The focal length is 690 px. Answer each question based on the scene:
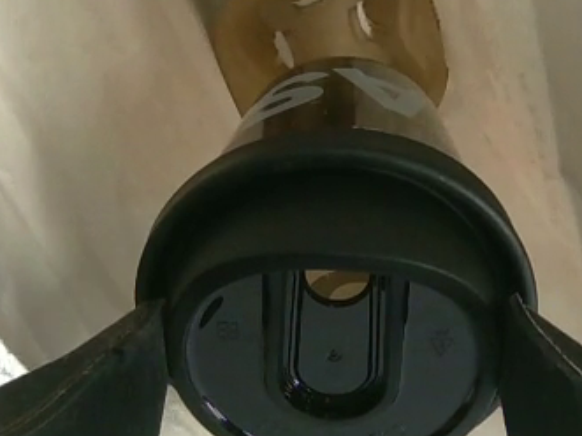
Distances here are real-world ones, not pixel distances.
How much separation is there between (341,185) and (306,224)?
0.01 m

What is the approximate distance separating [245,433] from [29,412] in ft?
0.24

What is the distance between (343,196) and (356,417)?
5.0 centimetres

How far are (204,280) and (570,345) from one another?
0.07m

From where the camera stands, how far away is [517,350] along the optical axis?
11.9cm

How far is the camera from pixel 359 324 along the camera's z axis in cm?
14.2

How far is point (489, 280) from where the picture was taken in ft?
0.44

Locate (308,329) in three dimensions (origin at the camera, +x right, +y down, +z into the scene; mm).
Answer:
(4, 23, 145)

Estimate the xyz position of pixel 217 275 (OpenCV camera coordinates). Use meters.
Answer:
(-0.013, 0.011, 0.129)

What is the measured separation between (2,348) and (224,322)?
0.895ft

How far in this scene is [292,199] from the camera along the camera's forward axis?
133 millimetres

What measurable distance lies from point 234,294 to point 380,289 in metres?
0.03

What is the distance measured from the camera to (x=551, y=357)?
10.3 cm

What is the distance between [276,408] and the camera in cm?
14.8

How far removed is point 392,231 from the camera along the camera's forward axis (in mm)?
128

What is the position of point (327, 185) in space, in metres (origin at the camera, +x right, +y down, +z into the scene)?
(0.007, -0.006, 0.135)

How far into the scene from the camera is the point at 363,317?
0.465 ft

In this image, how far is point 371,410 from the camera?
147 mm
